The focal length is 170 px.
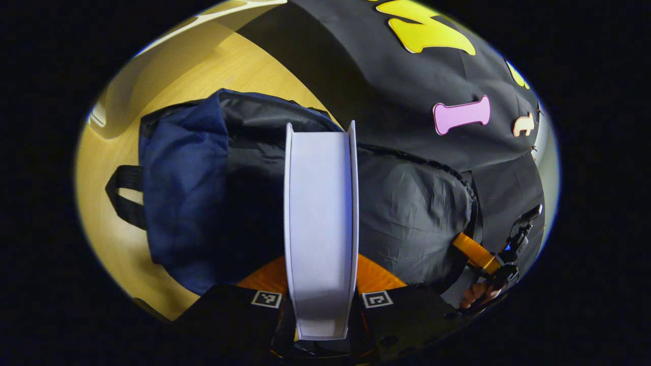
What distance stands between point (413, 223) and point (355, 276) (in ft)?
0.323

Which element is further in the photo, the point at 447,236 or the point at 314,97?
the point at 314,97

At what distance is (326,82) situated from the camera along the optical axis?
36.4 centimetres

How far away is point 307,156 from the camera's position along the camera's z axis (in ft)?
0.313

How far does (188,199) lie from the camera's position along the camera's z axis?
0.109 metres

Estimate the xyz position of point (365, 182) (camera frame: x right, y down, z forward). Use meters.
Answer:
(0.042, -0.003, 0.159)

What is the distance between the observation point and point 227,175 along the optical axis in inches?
5.95

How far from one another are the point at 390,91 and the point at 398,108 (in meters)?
0.070

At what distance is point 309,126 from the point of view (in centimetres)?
18.6

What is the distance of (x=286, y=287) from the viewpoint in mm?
78

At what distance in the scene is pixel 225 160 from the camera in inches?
5.89

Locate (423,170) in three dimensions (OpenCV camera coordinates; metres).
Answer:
(0.110, -0.019, 0.155)

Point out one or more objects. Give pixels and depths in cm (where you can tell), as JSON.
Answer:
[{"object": "navy schoolbag", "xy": [183, 188]}, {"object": "white book", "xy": [320, 218], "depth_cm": 8.9}, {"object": "bookshelf", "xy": [152, 51]}]

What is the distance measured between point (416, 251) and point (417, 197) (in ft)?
0.216

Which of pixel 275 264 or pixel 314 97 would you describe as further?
pixel 314 97

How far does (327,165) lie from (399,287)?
0.304 feet

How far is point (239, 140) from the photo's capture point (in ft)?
0.535

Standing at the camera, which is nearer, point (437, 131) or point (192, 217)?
point (192, 217)
